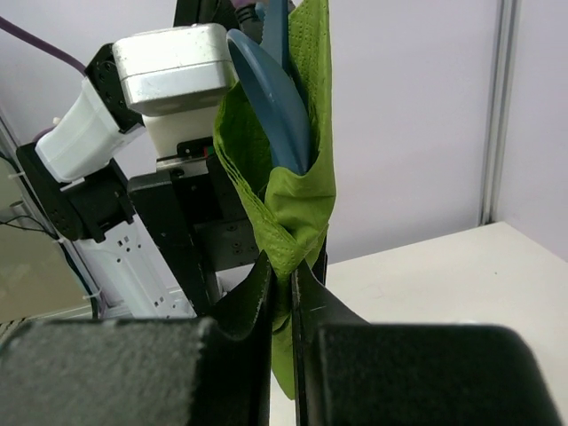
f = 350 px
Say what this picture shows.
A gripper in the foreground pinches a bunched green cloth with blue objects tucked against it, while a black and white robot arm stands behind.
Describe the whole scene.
Dark gripper fingers reach in from the bottom of the view and pinch a green cloth, with smooth blue objects held in its folds. A black and white robot arm is close behind the cloth on the left. Beyond them are a pale, empty-looking work surface and light grey walls.
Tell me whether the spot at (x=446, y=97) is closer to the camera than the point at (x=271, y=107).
No
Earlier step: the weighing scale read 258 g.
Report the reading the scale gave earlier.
258 g
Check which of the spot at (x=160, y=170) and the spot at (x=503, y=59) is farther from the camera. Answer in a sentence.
The spot at (x=503, y=59) sits farther back.
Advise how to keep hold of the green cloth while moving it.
Keep a steady grip on the bunched part of the cloth and move slowly so it doesn't slip out.
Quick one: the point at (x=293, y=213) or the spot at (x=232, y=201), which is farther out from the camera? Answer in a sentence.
It would be the spot at (x=232, y=201).
